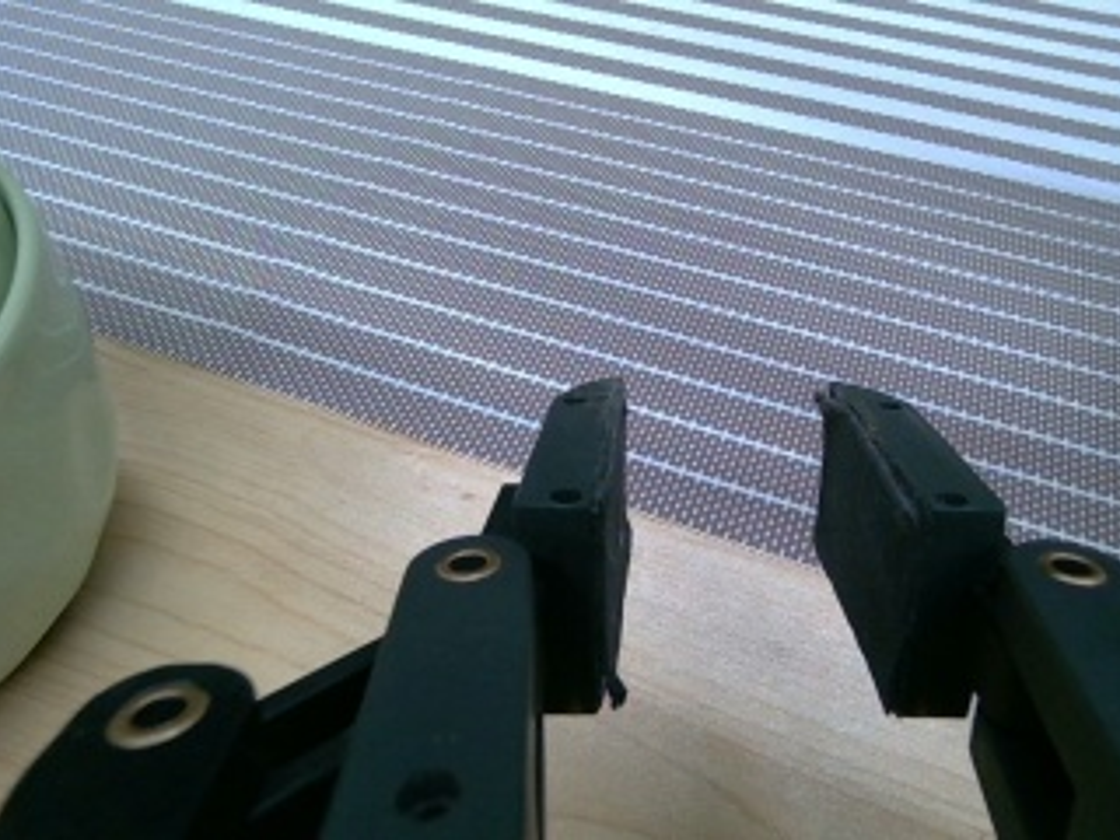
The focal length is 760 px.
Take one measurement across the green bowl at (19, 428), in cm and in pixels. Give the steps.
Actual size ≈ 7.9 cm
Edge pixels: (19, 187), (19, 663)
Size in the image = 663 - 187 = 476 px
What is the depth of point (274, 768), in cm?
6.1
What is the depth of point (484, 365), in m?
0.185
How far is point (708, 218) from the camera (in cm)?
22.1
